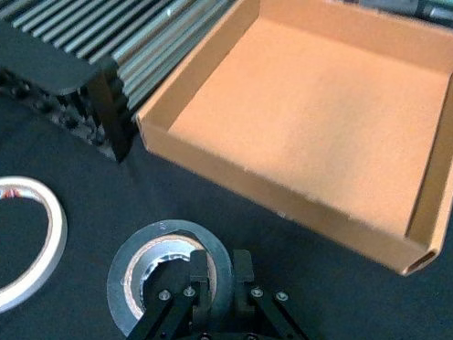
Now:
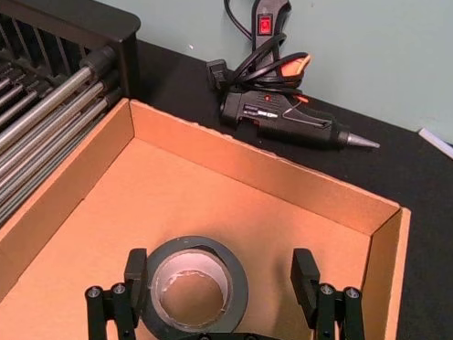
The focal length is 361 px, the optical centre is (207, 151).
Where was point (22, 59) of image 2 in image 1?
out of view
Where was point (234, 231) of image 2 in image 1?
[342, 72]
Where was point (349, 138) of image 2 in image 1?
[432, 11]
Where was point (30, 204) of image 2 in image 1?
[207, 38]
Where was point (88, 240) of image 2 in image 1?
[236, 76]
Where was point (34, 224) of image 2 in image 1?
[207, 55]
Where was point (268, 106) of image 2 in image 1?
out of view
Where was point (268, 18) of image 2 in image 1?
out of view
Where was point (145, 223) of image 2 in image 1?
[275, 67]
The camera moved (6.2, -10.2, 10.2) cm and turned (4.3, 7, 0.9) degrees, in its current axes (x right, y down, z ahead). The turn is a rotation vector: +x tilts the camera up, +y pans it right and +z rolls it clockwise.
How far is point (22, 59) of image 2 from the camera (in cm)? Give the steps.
In image 1: out of view, so can't triangulate
Depth ≈ 31.3 cm
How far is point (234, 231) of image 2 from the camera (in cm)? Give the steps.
In image 1: (342, 72)
Lens distortion: small
Corrected for the turn = (342, 72) rotated by (-4.3, -7, -0.9) degrees = (291, 101)
Shift in y = 101 − 231 = -130 px
Pixels from centre = 101 − 151 = -50 px
Depth = (focal length × move down − pixels from centre × move ahead) ÷ shift = (361 × (-10.2) − (-50) × 10.2) ÷ (-130) = (-3682.2 − (-510)) ÷ (-130) = -3172.2 ÷ (-130) = 24.4 cm
